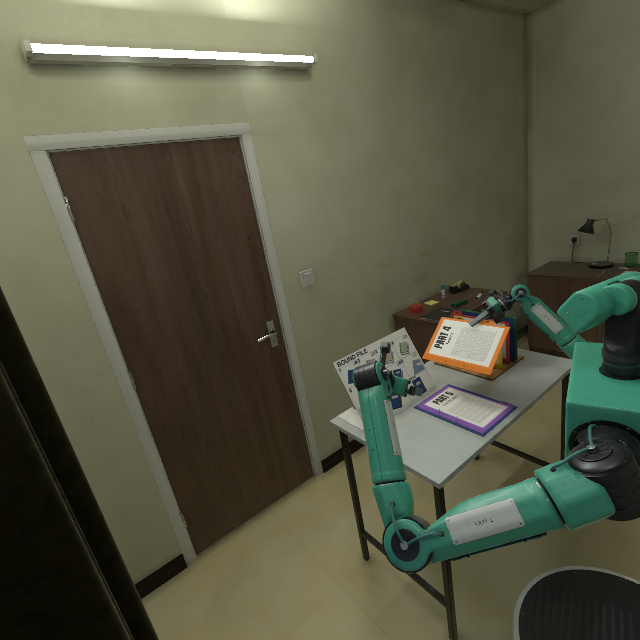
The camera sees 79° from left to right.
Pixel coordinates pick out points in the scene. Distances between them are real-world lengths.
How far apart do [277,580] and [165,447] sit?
0.823 m

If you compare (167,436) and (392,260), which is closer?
(167,436)

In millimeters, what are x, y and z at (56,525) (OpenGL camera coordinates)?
(-386, -301, -571)

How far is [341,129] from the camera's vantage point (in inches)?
85.42

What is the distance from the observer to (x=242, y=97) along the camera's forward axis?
5.939ft

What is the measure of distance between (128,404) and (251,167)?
4.058ft

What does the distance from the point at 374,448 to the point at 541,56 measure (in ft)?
11.827

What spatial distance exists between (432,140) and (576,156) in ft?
4.501

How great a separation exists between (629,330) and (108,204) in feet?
5.733

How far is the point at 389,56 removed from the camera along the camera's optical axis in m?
2.296

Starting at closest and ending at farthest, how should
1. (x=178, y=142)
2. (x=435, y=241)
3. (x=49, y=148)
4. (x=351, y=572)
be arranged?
(x=49, y=148) → (x=178, y=142) → (x=351, y=572) → (x=435, y=241)

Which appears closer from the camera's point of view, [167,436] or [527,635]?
[527,635]

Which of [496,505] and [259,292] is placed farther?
[259,292]

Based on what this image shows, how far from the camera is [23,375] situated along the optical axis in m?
0.702

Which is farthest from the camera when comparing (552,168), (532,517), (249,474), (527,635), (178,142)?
(552,168)

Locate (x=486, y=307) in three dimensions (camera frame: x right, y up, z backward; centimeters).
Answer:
(66.2, 5.0, -154.6)

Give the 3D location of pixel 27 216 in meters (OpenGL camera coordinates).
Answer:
(-1.058, 0.374, -1.407)

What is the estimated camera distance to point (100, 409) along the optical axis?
164.9 cm

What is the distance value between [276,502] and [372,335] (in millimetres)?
1181

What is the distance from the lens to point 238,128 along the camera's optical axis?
1.821 metres

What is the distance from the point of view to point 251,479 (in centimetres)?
218.3

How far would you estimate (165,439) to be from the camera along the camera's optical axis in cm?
185.3

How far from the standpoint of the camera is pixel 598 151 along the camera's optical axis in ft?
9.773
